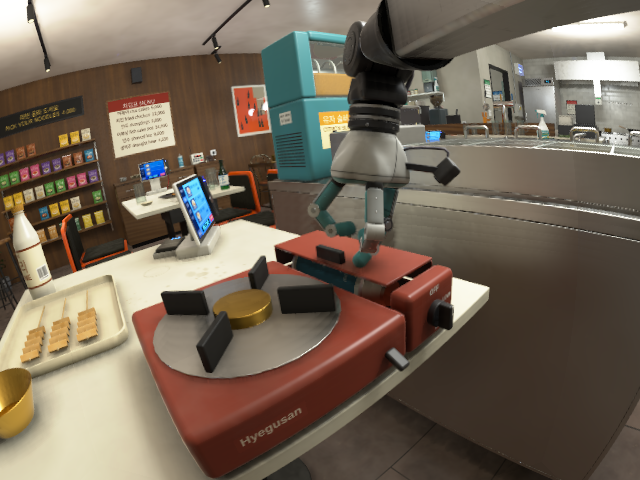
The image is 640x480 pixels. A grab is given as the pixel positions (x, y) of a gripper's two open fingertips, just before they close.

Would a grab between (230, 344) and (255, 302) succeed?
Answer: No

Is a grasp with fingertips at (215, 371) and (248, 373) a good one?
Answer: No

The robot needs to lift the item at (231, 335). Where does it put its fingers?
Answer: [[195, 350], [243, 349]]

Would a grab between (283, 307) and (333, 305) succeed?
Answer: No

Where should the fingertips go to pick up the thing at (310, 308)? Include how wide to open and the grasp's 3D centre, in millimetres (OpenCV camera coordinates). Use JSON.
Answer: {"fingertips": [[272, 309], [345, 303]], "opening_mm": 80, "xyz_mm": [-12, 72, 347]}

